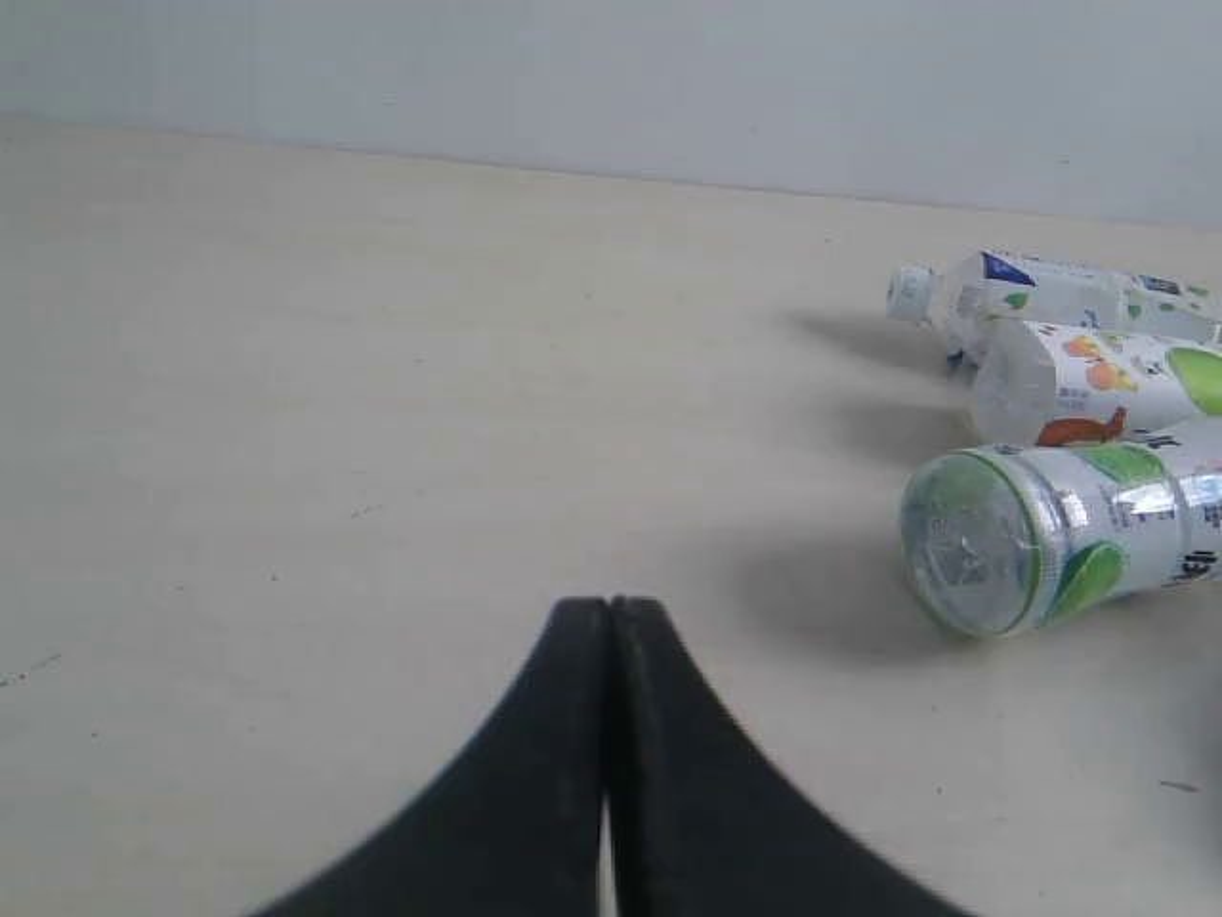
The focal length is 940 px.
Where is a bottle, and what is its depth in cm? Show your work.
Location: (1020, 539)
Edges: (1057, 449), (1078, 612)
Size in pixels = sqrt((1078 - 1057)**2 + (612 - 449)**2) = 164 px
Real size ~ 5.8 cm
Depth = focal length * real size / size in pixels = 940 * 5.8 / 164 = 33.2 cm
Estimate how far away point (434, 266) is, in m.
0.540
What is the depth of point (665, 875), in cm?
6.3
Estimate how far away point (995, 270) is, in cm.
49.1
